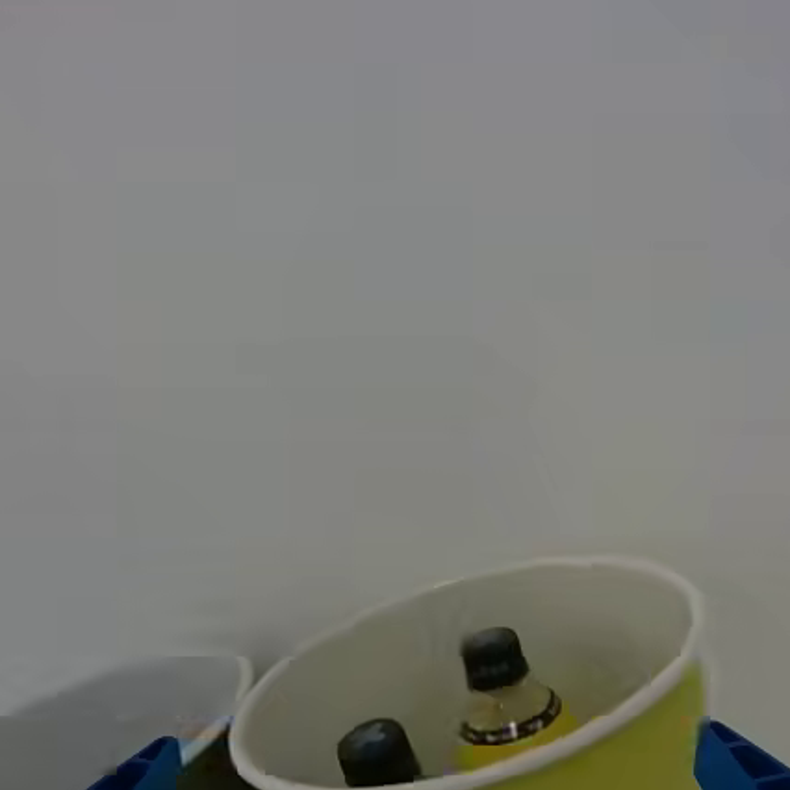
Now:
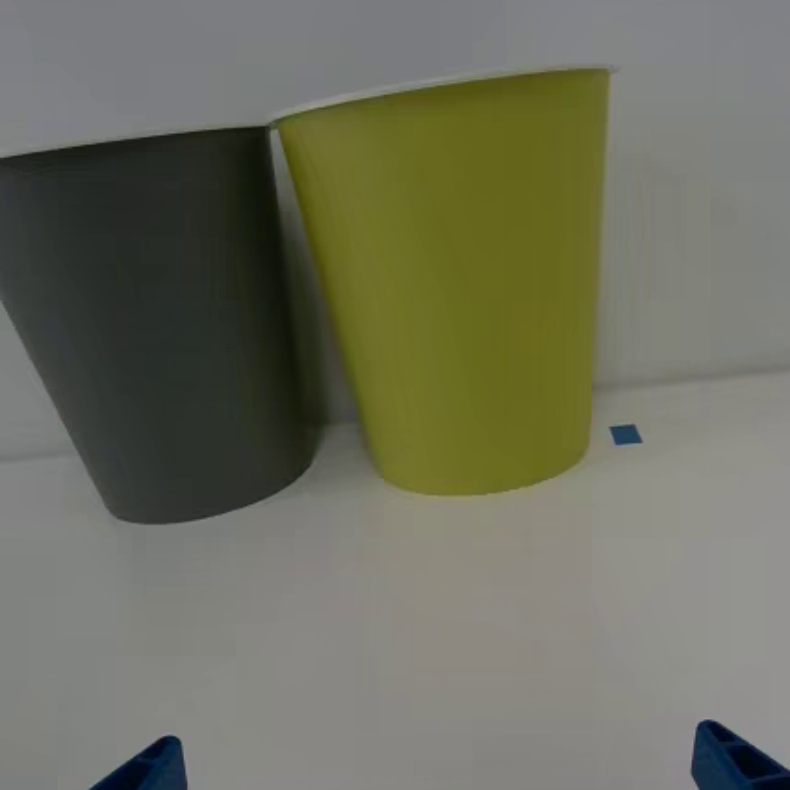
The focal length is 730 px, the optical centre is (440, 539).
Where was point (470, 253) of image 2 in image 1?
out of view
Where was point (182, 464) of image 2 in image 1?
out of view
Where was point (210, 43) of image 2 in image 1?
[163, 557]
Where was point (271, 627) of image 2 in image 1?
out of view
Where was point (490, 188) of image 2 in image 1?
out of view
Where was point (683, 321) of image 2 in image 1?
out of view
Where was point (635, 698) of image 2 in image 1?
out of view
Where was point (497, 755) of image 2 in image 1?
out of view
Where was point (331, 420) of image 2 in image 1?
out of view
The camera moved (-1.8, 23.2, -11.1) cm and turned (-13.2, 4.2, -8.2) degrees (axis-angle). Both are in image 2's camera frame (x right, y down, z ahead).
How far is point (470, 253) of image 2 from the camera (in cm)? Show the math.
Same point in image 1: out of view, so can't triangulate
Depth ~ 38.8 cm
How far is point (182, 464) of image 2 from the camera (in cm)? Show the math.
Same point in image 1: out of view, so can't triangulate
Depth ~ 47.0 cm
